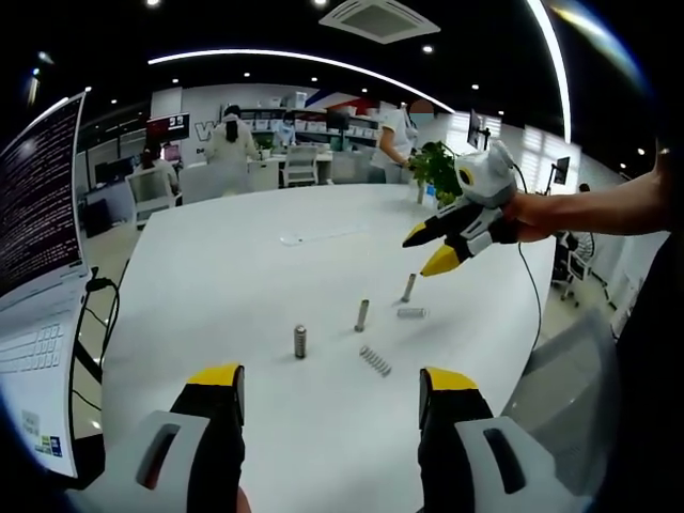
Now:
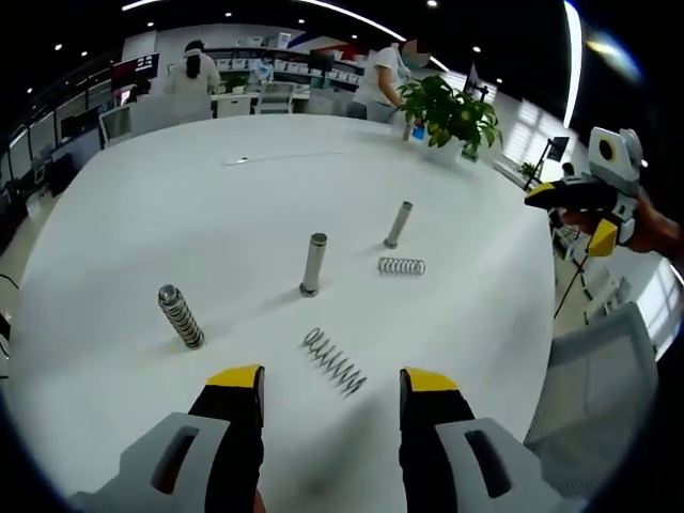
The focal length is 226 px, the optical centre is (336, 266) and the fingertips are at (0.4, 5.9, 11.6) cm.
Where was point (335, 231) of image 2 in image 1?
[371, 294]
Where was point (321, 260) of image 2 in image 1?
[366, 313]
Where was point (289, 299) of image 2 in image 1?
[348, 334]
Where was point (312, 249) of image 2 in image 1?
[362, 308]
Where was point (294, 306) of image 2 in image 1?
[352, 337]
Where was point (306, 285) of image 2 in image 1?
[358, 326]
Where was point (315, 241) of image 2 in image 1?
[363, 303]
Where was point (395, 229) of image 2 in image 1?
[407, 290]
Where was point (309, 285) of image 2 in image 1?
[359, 326]
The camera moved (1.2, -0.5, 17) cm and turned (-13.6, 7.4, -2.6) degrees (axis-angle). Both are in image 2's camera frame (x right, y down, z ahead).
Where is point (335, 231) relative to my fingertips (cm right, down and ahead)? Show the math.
Same point in image 1: (371, 294)
Lens distortion: too large to triangulate
Depth by eye ≈ 26.3 cm
Right of the camera = (x - centre x) * depth / focal length = (335 - 336) * 26.3 / 226 = -0.1 cm
Down from the camera = (y - centre y) * depth / focal length = (231 - 266) * 26.3 / 226 = -4.1 cm
From the fingertips = (right, down, depth) - fingertips = (-0.1, -4.1, 26.3) - (0.4, 5.9, 11.6) = (-0.5, -10.0, 14.7) cm
Is that point where the fingertips would close? no
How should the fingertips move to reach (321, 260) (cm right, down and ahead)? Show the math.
Same point in image 1: (366, 313)
Lens distortion: too large to triangulate
Depth by eye ≈ 16.5 cm
Right of the camera = (x - centre x) * depth / focal length = (321 - 336) * 16.5 / 226 = -1.1 cm
Down from the camera = (y - centre y) * depth / focal length = (260 - 266) * 16.5 / 226 = -0.4 cm
From the fingertips = (right, down, depth) - fingertips = (-1.1, -0.4, 16.5) - (0.4, 5.9, 11.6) = (-1.5, -6.3, 4.9) cm
Is that point where the fingertips would close? no
